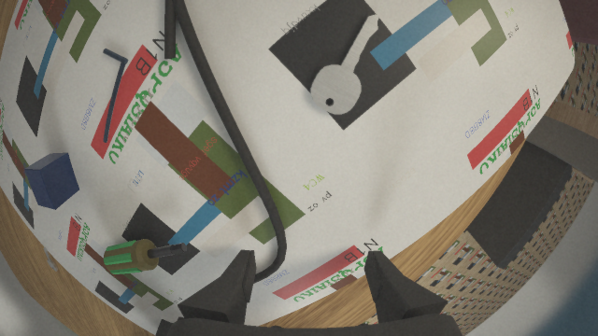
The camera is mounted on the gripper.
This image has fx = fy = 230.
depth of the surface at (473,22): 86 mm
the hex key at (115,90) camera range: 95 mm
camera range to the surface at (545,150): 846 mm
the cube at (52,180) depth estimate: 95 mm
